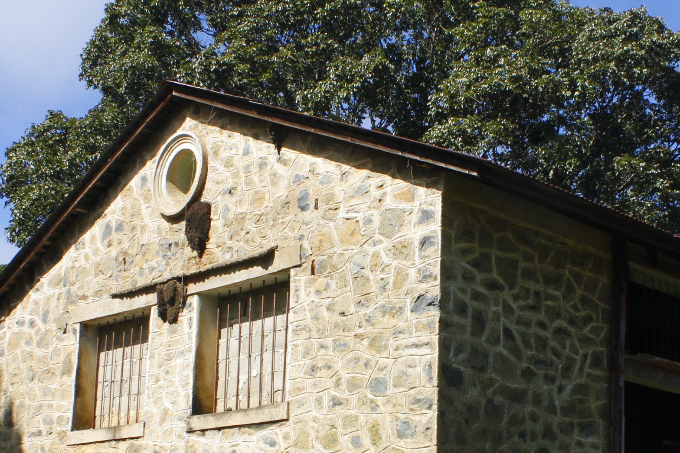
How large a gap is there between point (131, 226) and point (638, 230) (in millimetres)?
5455

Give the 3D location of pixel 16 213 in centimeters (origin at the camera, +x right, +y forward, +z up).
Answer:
(-723, 2443, 27)

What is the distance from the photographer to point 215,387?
1036cm

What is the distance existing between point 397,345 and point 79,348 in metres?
4.99

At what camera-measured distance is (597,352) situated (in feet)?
30.6

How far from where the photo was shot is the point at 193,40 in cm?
2636

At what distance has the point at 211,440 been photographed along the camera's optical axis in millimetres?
9852

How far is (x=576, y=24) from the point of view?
2350 centimetres

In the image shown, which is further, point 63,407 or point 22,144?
point 22,144

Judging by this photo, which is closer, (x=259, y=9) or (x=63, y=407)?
(x=63, y=407)

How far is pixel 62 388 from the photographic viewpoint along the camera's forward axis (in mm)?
12067

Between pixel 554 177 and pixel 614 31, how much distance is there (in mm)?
3570

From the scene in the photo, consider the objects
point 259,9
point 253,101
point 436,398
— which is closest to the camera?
point 436,398

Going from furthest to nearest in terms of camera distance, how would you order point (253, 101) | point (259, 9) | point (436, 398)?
point (259, 9), point (253, 101), point (436, 398)

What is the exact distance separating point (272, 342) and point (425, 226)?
2243 mm

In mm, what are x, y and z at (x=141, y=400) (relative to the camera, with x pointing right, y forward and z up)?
(-2053, 11104, -1810)

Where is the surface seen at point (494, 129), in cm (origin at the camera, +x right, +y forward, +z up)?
(307, 2144, 193)

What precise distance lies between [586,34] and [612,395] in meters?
15.1

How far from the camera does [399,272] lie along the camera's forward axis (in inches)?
336

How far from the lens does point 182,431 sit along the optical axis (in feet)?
33.6

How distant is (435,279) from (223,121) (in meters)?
3.55

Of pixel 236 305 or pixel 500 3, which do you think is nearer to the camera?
pixel 236 305

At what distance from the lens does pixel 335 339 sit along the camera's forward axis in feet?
29.3
